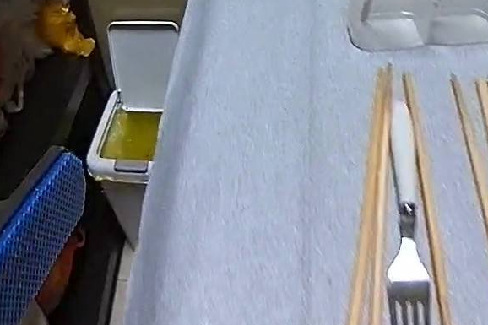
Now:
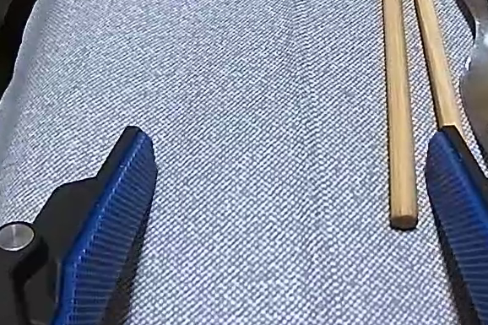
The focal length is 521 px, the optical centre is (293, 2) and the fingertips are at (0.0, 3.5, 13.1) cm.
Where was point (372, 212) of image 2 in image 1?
out of view
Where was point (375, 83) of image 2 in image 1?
[347, 275]
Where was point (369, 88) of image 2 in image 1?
[343, 278]
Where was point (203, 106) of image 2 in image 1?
[258, 284]
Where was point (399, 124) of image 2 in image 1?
[355, 298]
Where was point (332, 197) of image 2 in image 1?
out of view
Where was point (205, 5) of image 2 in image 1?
[260, 221]
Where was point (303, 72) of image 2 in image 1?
[308, 270]
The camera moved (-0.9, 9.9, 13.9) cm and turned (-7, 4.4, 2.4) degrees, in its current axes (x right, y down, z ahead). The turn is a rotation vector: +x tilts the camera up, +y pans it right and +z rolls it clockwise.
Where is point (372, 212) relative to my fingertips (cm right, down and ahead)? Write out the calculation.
Same point in image 1: out of view, so can't triangulate
Depth ≈ 11.2 cm
Right of the camera ≈ 1.8 cm
Down from the camera ≈ 4.8 cm
Offset = (right, down, depth) - fingertips = (1.8, 4.8, 11.2) - (0.0, 3.5, 13.1) = (1.8, 1.3, -1.9) cm
Between the fingers? yes
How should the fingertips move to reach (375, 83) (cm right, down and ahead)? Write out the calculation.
Same point in image 1: (347, 275)
Lens distortion: too large to triangulate
Depth ≈ 14.5 cm
Right of the camera = (x - centre x) * depth / focal length = (375 - 293) * 14.5 / 521 = 2.3 cm
Down from the camera = (y - centre y) * depth / focal length = (83 - 2) * 14.5 / 521 = 2.3 cm
Offset = (right, down, depth) - fingertips = (2.3, 2.3, 14.5) - (0.0, 3.5, 13.1) = (2.3, -1.2, 1.4) cm
Between the fingers? no
